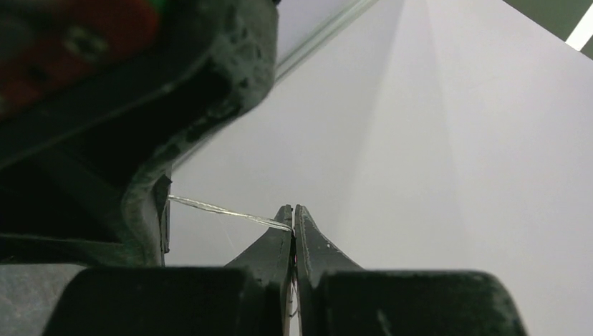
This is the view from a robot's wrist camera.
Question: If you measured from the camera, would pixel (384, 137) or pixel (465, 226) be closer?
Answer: Pixel (465, 226)

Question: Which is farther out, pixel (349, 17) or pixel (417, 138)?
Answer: Pixel (349, 17)

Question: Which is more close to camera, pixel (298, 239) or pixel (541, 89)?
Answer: Pixel (298, 239)

